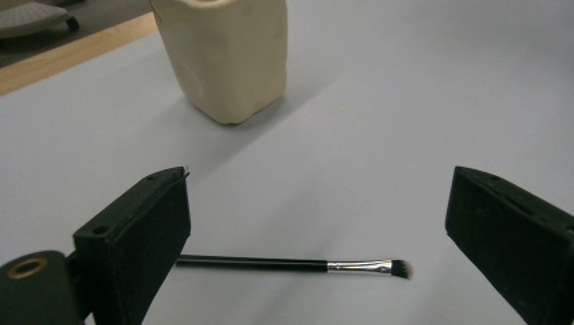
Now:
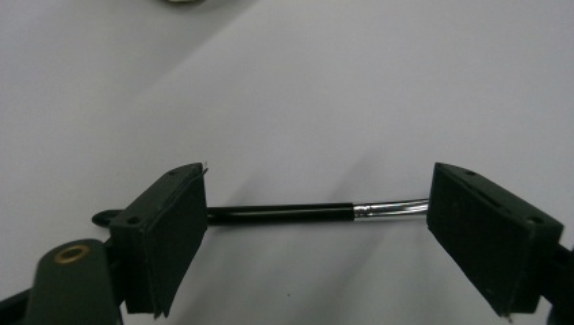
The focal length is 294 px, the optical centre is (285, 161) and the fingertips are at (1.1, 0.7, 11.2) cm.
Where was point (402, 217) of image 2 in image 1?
[364, 272]
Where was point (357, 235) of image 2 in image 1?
[331, 282]
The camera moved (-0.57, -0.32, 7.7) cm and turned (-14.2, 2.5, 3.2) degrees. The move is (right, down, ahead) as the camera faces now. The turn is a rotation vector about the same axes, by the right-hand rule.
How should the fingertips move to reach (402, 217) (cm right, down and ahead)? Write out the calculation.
Match in image 1: (364, 272)
Lens distortion: small
With the camera's turn undone = (364, 272) rotated by (14.2, -2.5, -3.2) degrees = (350, 190)
Disparity in x = 350 - 402 = -52 px
Pixels from centre = 350 - 285 = 65 px
Depth = (focal length * move right - pixels from centre * move ahead) / disparity = (294 * (-0.57) - 65 * 7.7) / (-52) = (-167.58 - 500.5) / (-52) = -668.08 / (-52) = 12.8 cm
Right of the camera = (x - centre x) * depth / focal length = (402 - 285) * 12.8 / 294 = 5.1 cm
Down from the camera = (y - centre y) * depth / focal length = (217 - 161) * 12.8 / 294 = 2.4 cm
From the fingertips = (right, down, depth) - fingertips = (5.1, 2.4, 12.8) - (1.1, 0.7, 11.2) = (4.0, 1.7, 1.6) cm
Would the fingertips close on that exact spot? no
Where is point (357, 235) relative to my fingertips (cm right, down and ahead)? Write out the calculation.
Match in image 1: (331, 282)
Lens distortion: small
With the camera's turn undone = (331, 282) rotated by (14.2, -2.5, -3.2) degrees = (320, 201)
Disparity in x = 320 - 357 = -37 px
Pixels from centre = 320 - 285 = 35 px
Depth = (focal length * move right - pixels from centre * move ahead) / disparity = (294 * (-0.57) - 35 * 7.7) / (-37) = (-167.58 - 269.5) / (-37) = -437.08 / (-37) = 11.8 cm
Right of the camera = (x - centre x) * depth / focal length = (357 - 285) * 11.8 / 294 = 2.9 cm
Down from the camera = (y - centre y) * depth / focal length = (235 - 161) * 11.8 / 294 = 3.0 cm
From the fingertips = (right, down, depth) - fingertips = (2.9, 3.0, 11.8) - (1.1, 0.7, 11.2) = (1.8, 2.3, 0.6) cm
Would the fingertips close on that exact spot? no
